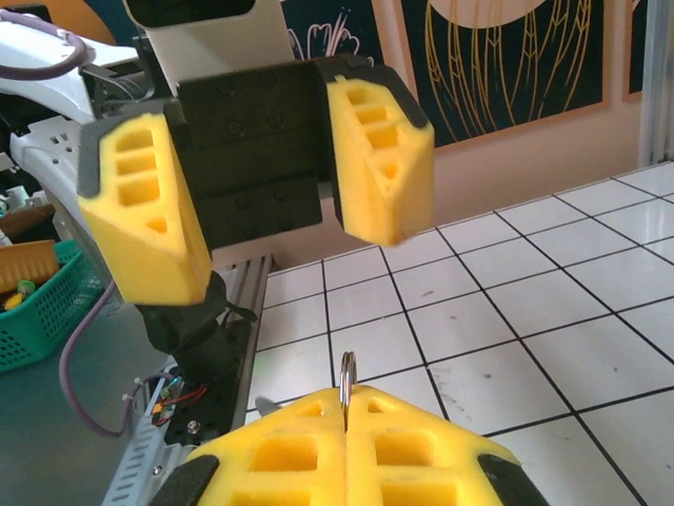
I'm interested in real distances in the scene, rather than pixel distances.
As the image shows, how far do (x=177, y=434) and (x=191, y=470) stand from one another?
427 millimetres

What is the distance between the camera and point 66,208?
425 mm

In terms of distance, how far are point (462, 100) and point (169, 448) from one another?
0.654 m

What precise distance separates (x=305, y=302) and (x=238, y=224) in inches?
17.39

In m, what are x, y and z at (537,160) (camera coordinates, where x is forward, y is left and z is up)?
(0.738, -0.359, 0.172)

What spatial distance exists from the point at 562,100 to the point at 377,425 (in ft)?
2.589

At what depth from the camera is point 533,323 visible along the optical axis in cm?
44.3

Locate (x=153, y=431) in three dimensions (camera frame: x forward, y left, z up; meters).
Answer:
(0.454, 0.202, -0.192)

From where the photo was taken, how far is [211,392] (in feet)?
1.542

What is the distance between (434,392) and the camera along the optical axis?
399 millimetres

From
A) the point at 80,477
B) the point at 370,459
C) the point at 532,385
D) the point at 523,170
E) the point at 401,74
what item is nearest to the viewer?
the point at 370,459

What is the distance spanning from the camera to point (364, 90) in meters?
0.140

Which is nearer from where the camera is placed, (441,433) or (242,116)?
(441,433)

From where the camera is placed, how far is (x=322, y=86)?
0.150 meters

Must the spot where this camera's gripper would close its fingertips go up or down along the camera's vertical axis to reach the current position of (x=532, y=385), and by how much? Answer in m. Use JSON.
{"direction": "down", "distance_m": 0.082}

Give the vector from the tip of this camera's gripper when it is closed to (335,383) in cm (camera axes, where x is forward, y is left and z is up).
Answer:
(35.4, 0.3, -10.1)

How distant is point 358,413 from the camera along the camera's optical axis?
77 millimetres

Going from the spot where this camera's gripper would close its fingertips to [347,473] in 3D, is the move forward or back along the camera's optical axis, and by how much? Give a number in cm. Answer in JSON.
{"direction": "back", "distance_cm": 3.4}

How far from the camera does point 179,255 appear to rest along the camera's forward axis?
9.6 cm

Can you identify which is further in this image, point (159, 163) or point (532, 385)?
point (532, 385)

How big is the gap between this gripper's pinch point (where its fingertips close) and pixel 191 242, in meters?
0.060

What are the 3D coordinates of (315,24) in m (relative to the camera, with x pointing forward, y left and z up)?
(0.630, 0.032, 0.354)

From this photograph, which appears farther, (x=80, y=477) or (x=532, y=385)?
(x=80, y=477)

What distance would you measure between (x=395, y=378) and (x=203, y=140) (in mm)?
340

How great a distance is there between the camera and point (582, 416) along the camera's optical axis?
0.335m

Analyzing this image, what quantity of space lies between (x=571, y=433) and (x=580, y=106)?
59.6cm

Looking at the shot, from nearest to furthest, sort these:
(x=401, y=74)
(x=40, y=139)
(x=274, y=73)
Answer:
1. (x=274, y=73)
2. (x=40, y=139)
3. (x=401, y=74)
